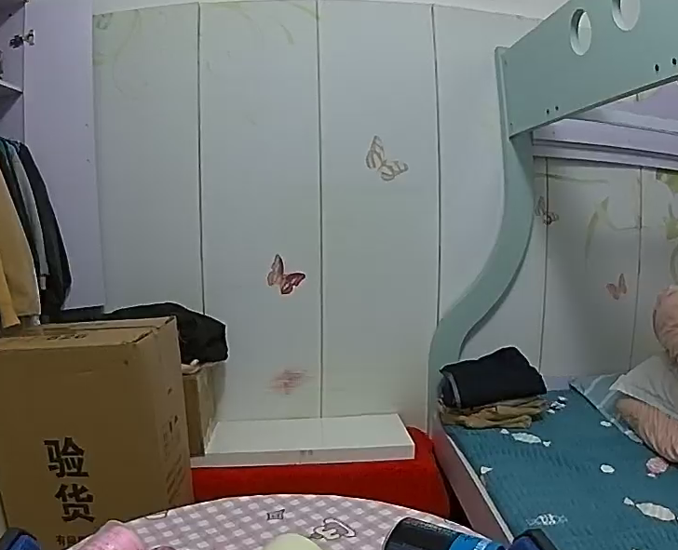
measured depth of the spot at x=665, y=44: 3.1ft
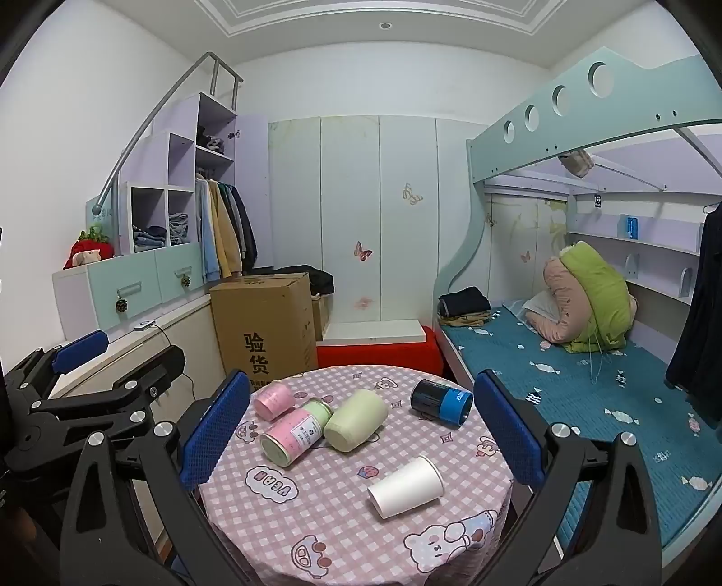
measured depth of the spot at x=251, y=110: 5.4ft
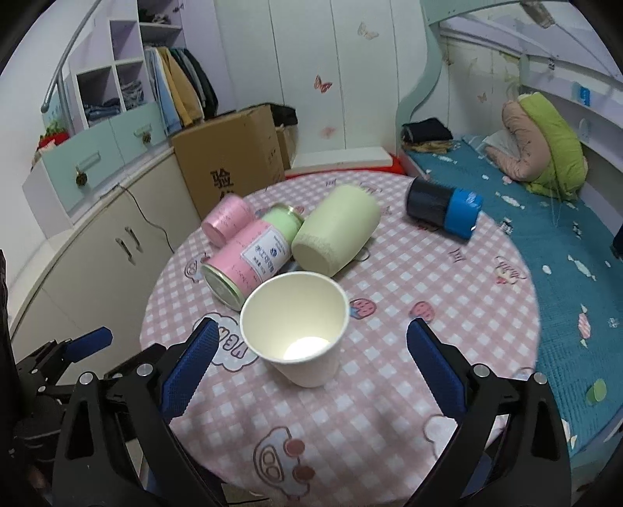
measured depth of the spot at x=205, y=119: 4.3ft
